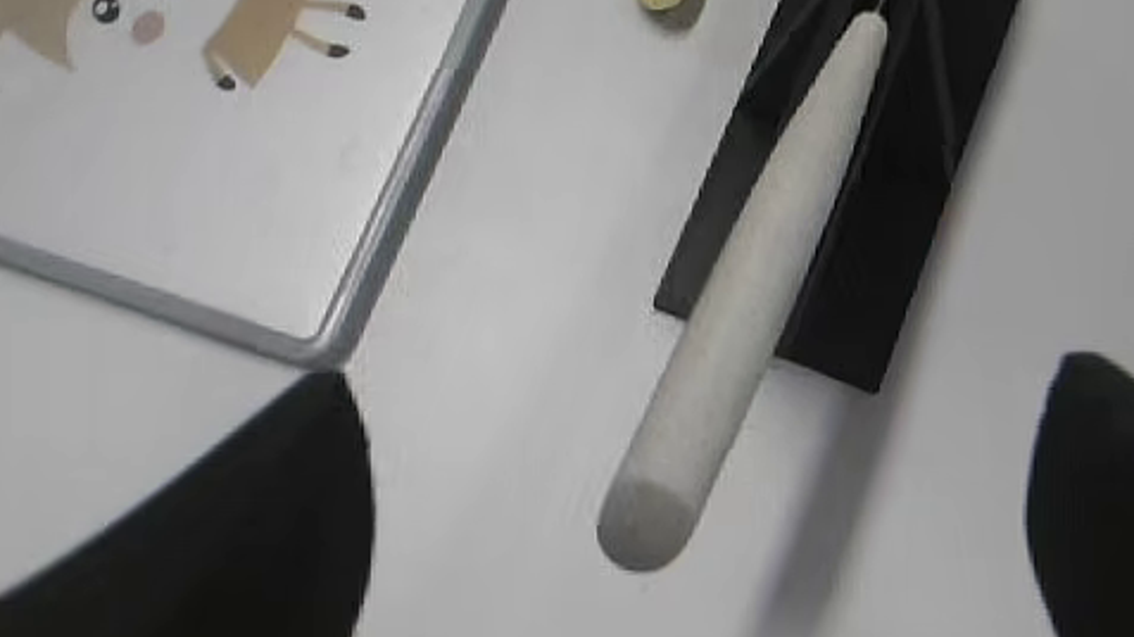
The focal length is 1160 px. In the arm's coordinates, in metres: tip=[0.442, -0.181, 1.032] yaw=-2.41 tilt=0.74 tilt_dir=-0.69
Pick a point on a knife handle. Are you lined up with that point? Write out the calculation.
Knife handle: pixel (700, 402)
Going straight down, the gripper lands at: (801, 537)
Offset right in the picture ≈ -0.013 m
Offset up in the picture ≈ 0.021 m
Picture right, in the arm's axes = (cos(yaw), sin(yaw)) = (cos(-2.41), sin(-2.41)) = (-0.744, -0.668)
Picture up, in the arm's axes = (-sin(yaw), cos(yaw)) = (0.668, -0.744)
Move = offset right × picture right + offset up × picture up = -0.013 × (-0.744, -0.668) + 0.021 × (0.668, -0.744) = (0.024, -0.007) m
New position = tip + move = (0.442, -0.181) + (0.024, -0.007) = (0.466, -0.188) m
Distance to move = √(0.024² + (-0.007)²) = 0.025 m
Lined up (within 0.02 m)? 0.025 ≥ 0.02, so no
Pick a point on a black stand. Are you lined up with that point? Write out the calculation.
Black stand: pixel (906, 186)
Going straight down, the gripper lands at: (801, 537)
Offset right in the picture ≈ 0.040 m
Offset up in the picture ≈ 0.115 m
Picture right, in the arm's axes = (cos(yaw), sin(yaw)) = (cos(-2.41), sin(-2.41)) = (-0.744, -0.668)
Picture up, in the arm's axes = (-sin(yaw), cos(yaw)) = (0.668, -0.744)
Move = offset right × picture right + offset up × picture up = 0.040 × (-0.744, -0.668) + 0.115 × (0.668, -0.744) = (0.047, -0.112) m
New position = tip + move = (0.442, -0.181) + (0.047, -0.112) = (0.489, -0.293) m
Distance to move = √(0.047² + (-0.112)²) = 0.121 m
Lined up (within 0.02 m)? 0.121 ≥ 0.02, so no
